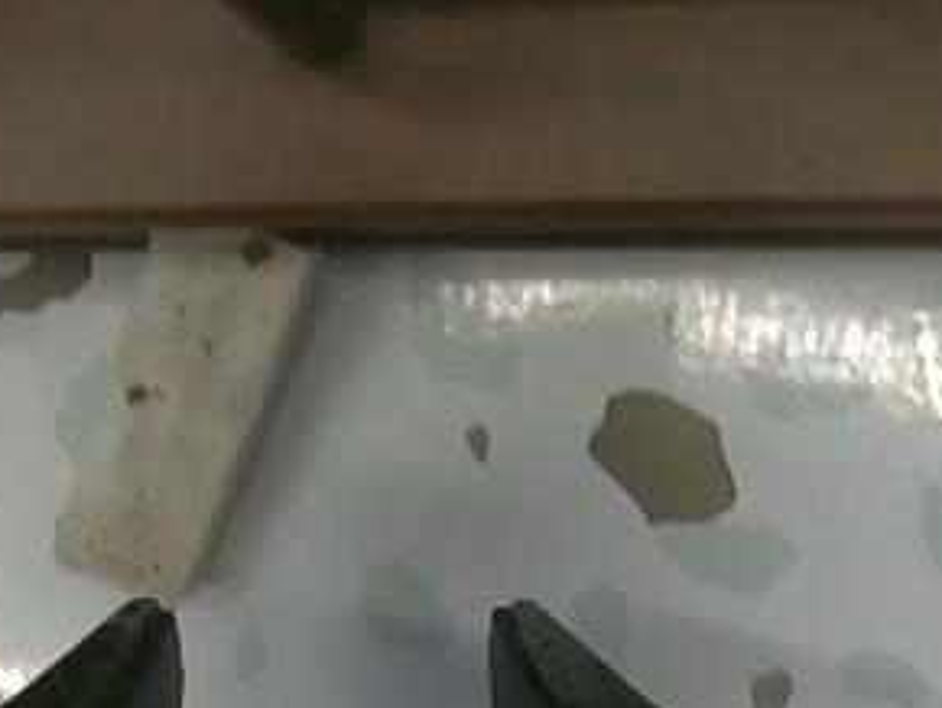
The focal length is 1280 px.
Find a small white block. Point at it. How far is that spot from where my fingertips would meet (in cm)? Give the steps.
Where the fingertips would meet: at (328, 635), depth: about 14.9 cm
Small white block: at (186, 453), depth: about 17.2 cm
Forward = object depth - fingertip depth = 17.2 - 14.9 = 2.3 cm
Right of the fingertips: about -1.9 cm
Down from the fingertips: about -2.2 cm
Distance = sqrt(forward^2 + right^2 + down^2) = sqrt(2.3^2 + (-1.9)^2 + (-2.2)^2) = 3.7 cm
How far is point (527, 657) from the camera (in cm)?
12.7
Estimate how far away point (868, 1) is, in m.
0.12
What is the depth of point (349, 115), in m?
0.13
